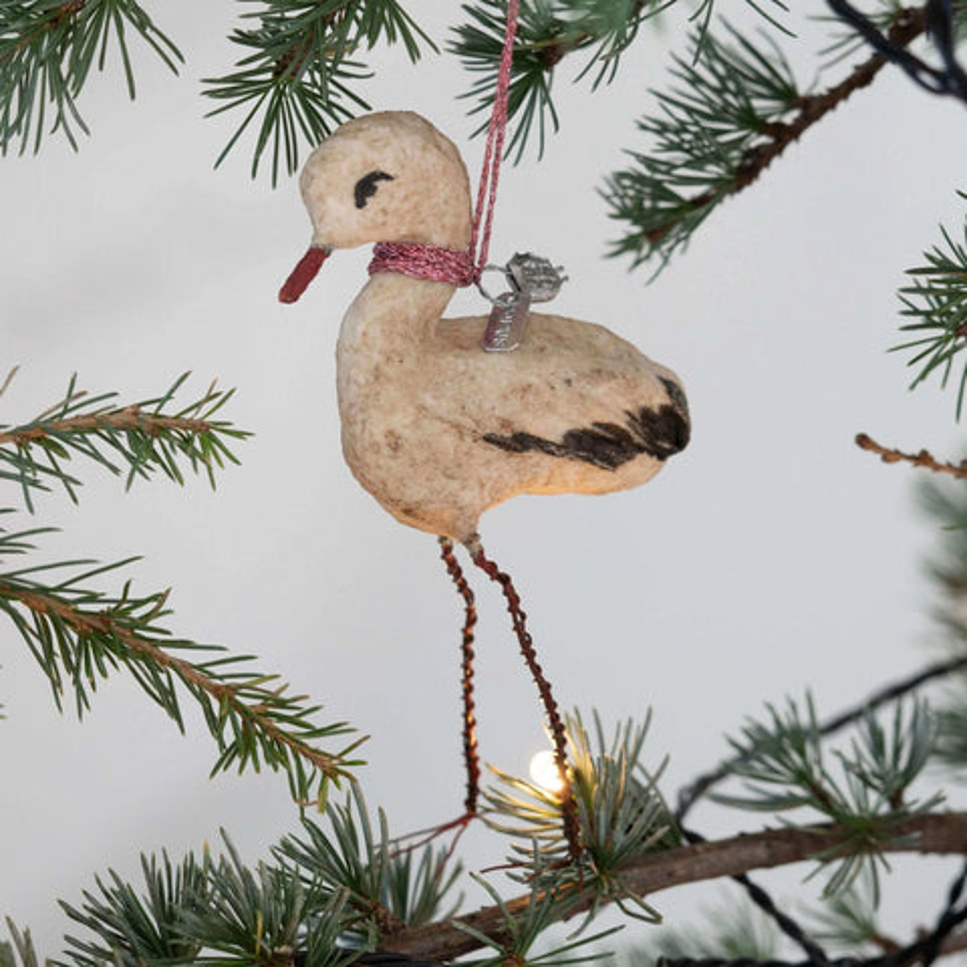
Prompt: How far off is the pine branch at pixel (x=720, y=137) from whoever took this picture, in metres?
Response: 0.474m, roughly.

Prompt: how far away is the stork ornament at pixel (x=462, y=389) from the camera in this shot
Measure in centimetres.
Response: It's 37.6cm away.

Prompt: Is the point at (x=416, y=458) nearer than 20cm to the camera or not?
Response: No.

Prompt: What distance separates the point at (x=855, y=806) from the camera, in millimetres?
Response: Estimated at 365mm.

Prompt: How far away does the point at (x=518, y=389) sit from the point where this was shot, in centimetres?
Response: Depth: 37.6cm.

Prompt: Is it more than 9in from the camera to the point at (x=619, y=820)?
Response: Yes.

